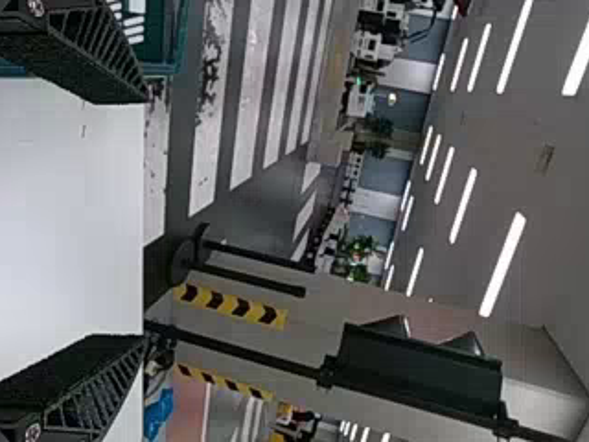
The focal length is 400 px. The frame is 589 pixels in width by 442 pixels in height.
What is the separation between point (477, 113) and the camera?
682.1 cm

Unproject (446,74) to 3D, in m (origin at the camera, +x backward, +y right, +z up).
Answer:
(-11.313, 4.351, 4.196)

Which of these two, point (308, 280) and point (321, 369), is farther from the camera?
point (308, 280)

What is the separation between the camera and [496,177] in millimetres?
5065

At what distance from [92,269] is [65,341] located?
0.365 ft

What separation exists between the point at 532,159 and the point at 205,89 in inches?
132.82

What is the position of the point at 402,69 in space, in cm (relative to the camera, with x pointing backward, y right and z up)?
(-1323.3, 360.3, 508.1)

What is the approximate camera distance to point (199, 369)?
111.39 inches

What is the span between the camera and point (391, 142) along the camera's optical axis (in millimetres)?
13825

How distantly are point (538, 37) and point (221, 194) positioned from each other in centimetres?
429.8

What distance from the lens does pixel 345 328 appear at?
185.4 cm

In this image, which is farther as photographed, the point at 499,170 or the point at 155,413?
the point at 499,170

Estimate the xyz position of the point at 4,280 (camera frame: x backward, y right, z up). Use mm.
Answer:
(-465, -338, -70)

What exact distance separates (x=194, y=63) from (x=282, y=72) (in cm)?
196.3

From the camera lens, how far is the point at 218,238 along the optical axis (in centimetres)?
339.0

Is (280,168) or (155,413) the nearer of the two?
(155,413)

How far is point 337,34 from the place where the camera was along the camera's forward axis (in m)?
6.50

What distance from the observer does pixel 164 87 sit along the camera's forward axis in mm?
2068

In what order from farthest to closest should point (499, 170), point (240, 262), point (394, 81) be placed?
point (394, 81) → point (499, 170) → point (240, 262)

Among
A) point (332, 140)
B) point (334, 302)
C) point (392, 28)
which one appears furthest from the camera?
point (392, 28)

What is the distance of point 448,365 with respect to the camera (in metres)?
1.76

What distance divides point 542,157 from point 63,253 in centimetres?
423.1

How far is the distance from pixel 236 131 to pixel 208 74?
72.7 cm
